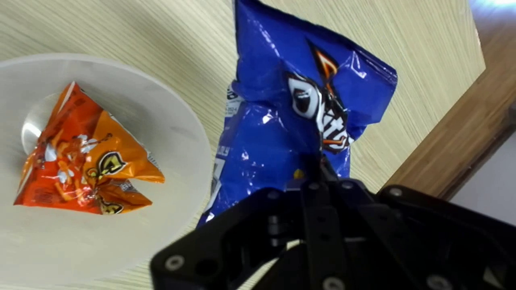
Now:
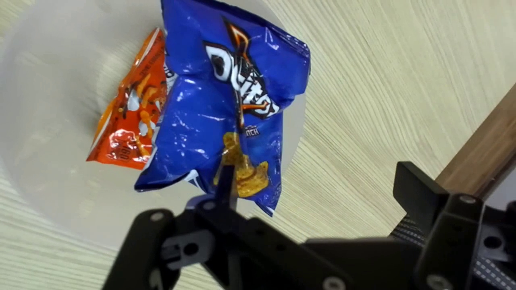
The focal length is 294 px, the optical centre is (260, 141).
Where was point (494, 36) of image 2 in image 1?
[432, 58]
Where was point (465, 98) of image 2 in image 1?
[406, 115]
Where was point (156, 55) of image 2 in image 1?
[68, 110]
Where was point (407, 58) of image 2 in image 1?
hidden
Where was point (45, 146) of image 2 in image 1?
out of view
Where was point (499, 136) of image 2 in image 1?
[477, 126]
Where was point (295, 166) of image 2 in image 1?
hidden
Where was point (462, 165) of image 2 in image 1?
[439, 155]
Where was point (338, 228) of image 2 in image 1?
hidden
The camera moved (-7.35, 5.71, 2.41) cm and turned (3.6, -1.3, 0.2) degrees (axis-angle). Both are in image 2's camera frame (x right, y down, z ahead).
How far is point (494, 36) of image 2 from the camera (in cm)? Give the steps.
In image 1: (432, 58)
Lens distortion: small
Corrected for the turn = (432, 58) rotated by (-3.6, 1.3, -0.2) degrees = (438, 76)
Disparity in x = 438 − 494 = -56 px
Pixels from centre = 438 − 260 = 178 px
Depth = (focal length × move right − pixels from centre × move ahead) / disparity = (294 × (-7.35) − 178 × 2.41) / (-56) = (-2160.9 − 428.98) / (-56) = -2589.88 / (-56) = 46.2 cm
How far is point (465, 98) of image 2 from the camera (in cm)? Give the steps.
In image 1: (406, 115)
Lens distortion: small
Corrected for the turn = (406, 115) rotated by (-3.6, 1.3, -0.2) degrees = (414, 133)
Disparity in x = 414 − 465 = -51 px
Pixels from centre = 414 − 260 = 154 px
Depth = (focal length × move right − pixels from centre × move ahead) / disparity = (294 × (-7.35) − 154 × 2.41) / (-51) = (-2160.9 − 371.14) / (-51) = -2532.04 / (-51) = 49.6 cm
